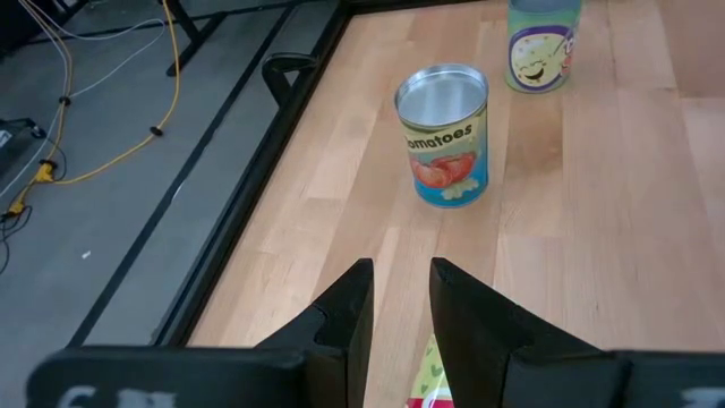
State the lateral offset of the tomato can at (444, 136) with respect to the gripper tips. right by 0.044 m
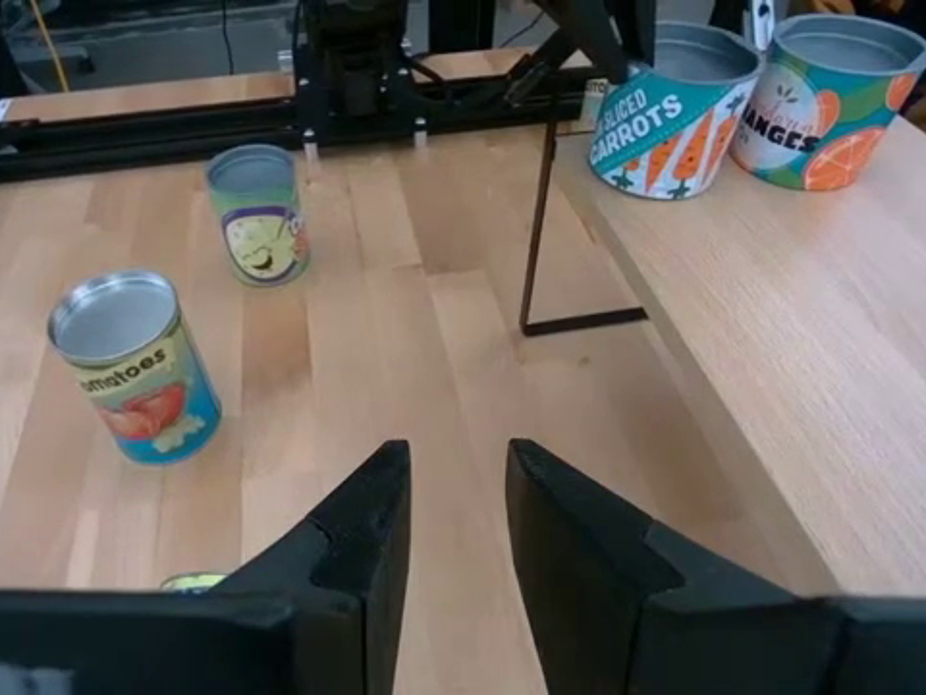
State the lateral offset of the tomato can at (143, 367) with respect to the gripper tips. left by 0.144 m
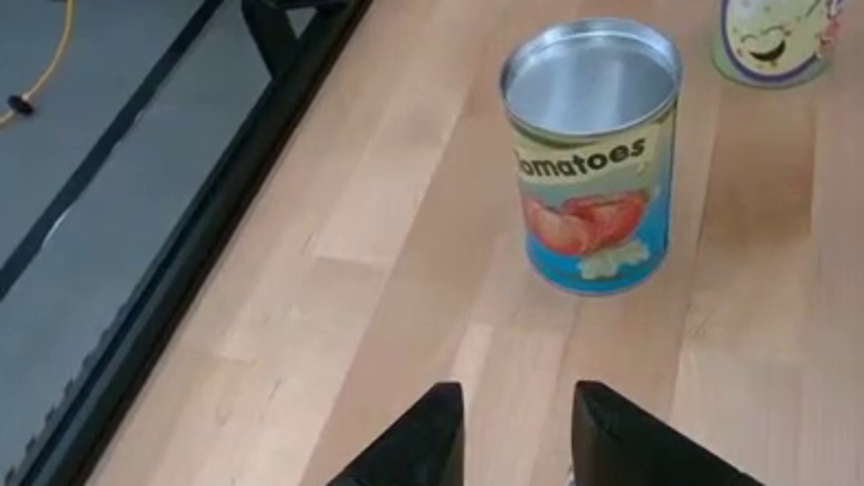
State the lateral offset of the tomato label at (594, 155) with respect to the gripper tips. right by 0.042 m
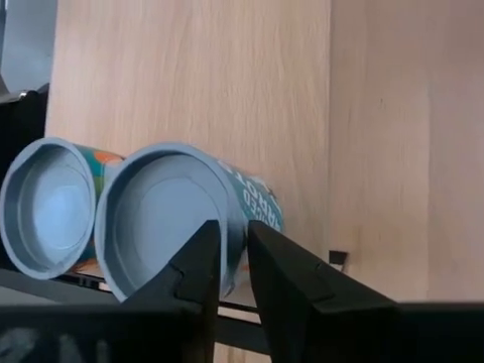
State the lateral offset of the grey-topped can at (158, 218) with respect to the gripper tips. left by 0.028 m
